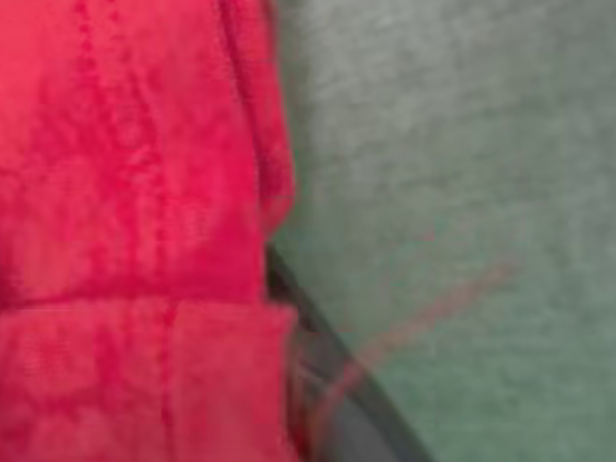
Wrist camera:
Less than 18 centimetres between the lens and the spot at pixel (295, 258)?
Yes
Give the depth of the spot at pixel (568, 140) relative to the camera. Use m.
0.092 metres
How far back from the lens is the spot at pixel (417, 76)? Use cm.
9.1 centimetres
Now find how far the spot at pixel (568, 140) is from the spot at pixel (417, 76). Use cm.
1.8 centimetres
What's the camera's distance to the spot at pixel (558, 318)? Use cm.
9.5 centimetres
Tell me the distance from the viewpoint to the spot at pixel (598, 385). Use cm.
9.7 centimetres
